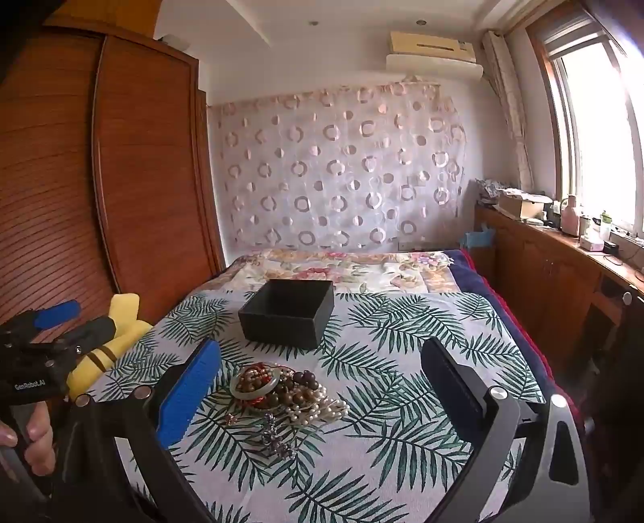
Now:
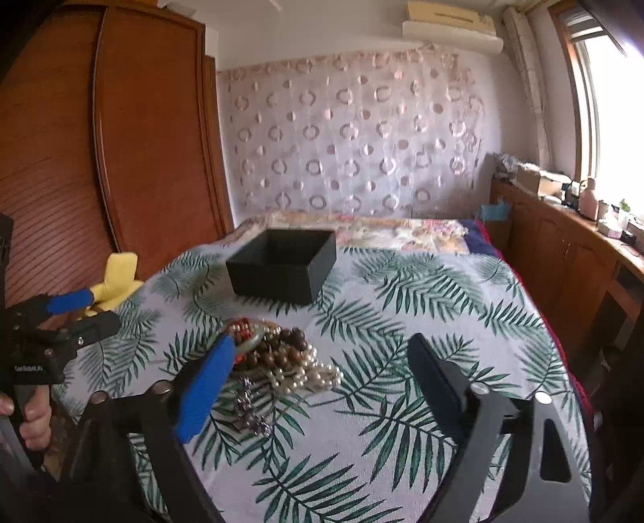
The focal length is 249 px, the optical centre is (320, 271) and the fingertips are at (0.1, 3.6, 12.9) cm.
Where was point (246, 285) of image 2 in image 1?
[257, 333]
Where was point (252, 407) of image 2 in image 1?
[278, 437]
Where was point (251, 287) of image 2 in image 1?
[262, 335]
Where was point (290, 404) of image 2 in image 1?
[309, 433]
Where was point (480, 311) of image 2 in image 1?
[462, 345]
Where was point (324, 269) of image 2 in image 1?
[325, 317]
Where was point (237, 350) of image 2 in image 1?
[258, 392]
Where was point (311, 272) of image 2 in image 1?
[316, 322]
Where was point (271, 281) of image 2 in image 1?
[281, 330]
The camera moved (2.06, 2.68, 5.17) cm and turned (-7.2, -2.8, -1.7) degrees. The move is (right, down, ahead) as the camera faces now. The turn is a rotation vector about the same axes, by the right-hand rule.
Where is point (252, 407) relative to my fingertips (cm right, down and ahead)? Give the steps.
In image 1: (278, 437)
Lens distortion: noticeable, but triangulation still works here
Without the rotation = (278, 437) rotated by (7.2, 2.8, 1.7) degrees = (289, 393)
Parallax in x = 289 − 252 = 37 px
Pixels from centre = 289 − 320 = -31 px
Depth = (focal length × move right − pixels from centre × move ahead) / parallax = (249 × 2.06 − (-31) × 5.17) / 37 = (512.94 − (-160.27)) / 37 = 673.21 / 37 = 18.2 cm
Right of the camera ≈ -5.8 cm
Down from the camera ≈ 11.5 cm
Offset = (right, down, depth) − fingertips = (-5.8, 11.5, 18.2) − (0.1, 3.6, 12.9) = (-5.9, 7.9, 5.3) cm
Between the fingers? no
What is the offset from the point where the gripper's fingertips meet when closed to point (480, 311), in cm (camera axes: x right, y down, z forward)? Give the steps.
In image 1: (462, 345)
Lens distortion: too large to triangulate
Depth ≈ 27.2 cm
Right of the camera ≈ 20.8 cm
Down from the camera ≈ 5.2 cm
Offset = (right, down, depth) − fingertips = (20.8, 5.2, 27.2) − (0.1, 3.6, 12.9) = (20.7, 1.6, 14.3) cm
Between the fingers? no
